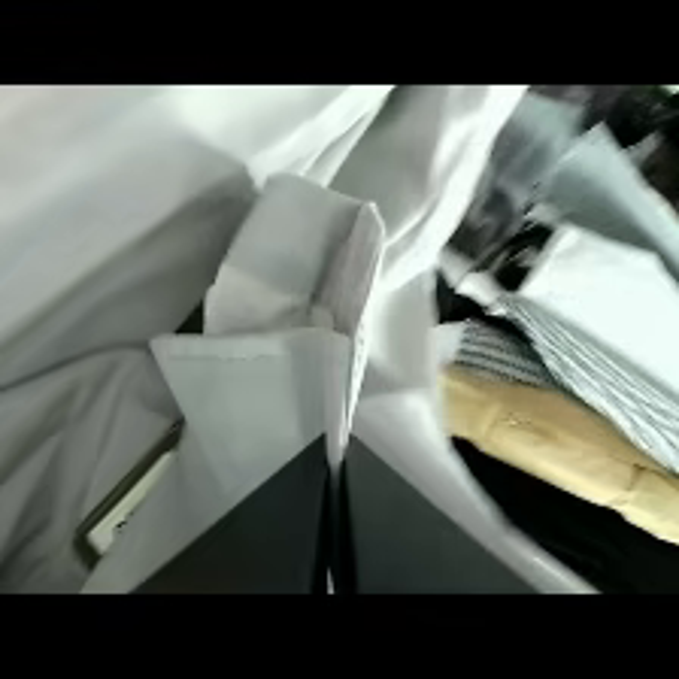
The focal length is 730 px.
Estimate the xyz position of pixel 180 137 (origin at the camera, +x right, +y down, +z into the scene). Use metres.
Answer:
(-0.032, -0.050, 0.171)

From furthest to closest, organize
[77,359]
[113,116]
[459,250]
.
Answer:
[459,250], [77,359], [113,116]

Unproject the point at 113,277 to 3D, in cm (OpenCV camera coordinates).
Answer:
(-5.7, -2.0, 20.2)

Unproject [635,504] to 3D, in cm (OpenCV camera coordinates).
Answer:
(39.5, 19.3, 90.6)

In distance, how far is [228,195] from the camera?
0.200 metres

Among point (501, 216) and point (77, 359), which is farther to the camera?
point (501, 216)

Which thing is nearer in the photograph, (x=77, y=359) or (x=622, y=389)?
(x=77, y=359)

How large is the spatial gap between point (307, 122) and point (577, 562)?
95.0 cm

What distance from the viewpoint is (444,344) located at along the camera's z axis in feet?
3.364

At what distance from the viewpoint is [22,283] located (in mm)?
180

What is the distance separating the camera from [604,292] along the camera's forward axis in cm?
87.4

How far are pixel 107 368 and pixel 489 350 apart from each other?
832 mm

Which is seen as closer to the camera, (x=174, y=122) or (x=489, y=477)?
(x=174, y=122)

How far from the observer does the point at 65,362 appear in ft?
0.712

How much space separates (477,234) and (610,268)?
0.595ft

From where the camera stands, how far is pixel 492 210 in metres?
0.791

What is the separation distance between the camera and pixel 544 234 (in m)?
0.901

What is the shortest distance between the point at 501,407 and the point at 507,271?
185 millimetres

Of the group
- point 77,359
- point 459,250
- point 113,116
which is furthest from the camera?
point 459,250

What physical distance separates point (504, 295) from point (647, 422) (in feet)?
0.769

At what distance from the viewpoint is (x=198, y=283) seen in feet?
0.737

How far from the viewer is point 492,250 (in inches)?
37.75

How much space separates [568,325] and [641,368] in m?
0.099
